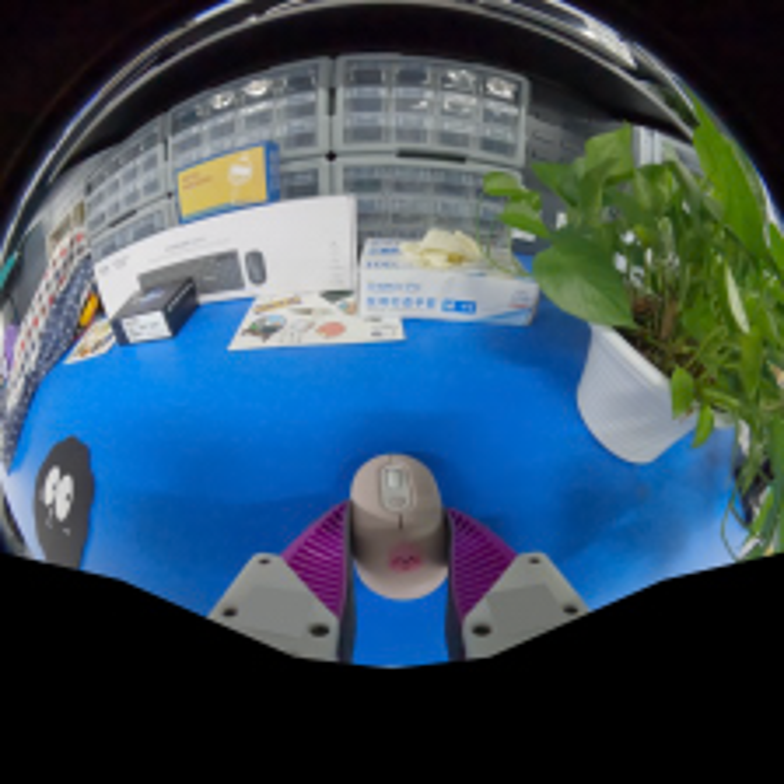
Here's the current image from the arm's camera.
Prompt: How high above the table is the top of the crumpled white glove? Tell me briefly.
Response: Its top is 10.4cm up.

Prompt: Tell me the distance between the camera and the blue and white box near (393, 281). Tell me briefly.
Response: It's about 34.0cm away.

